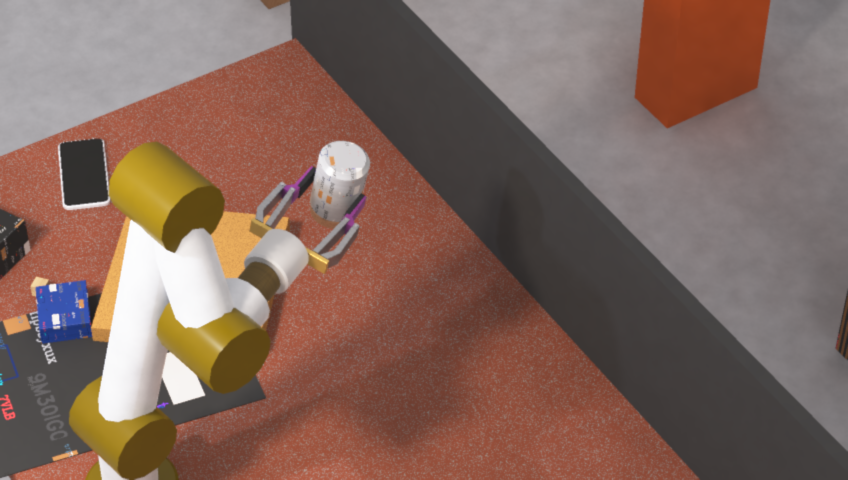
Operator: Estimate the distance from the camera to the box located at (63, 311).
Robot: 3.05 m
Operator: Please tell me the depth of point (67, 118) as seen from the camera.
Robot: 4.73 m
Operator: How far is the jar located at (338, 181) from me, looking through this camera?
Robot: 2.75 m
